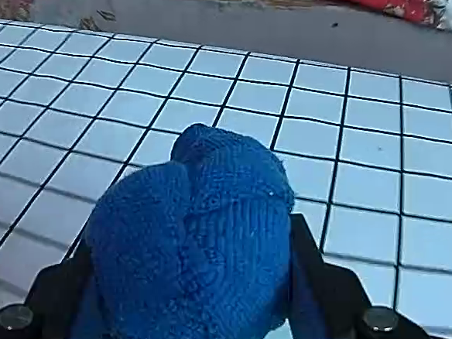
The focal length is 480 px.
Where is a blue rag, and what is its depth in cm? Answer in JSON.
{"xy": [186, 239], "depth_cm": 9.9}
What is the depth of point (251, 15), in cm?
46.0
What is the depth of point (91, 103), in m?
0.376
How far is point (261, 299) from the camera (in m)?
0.096
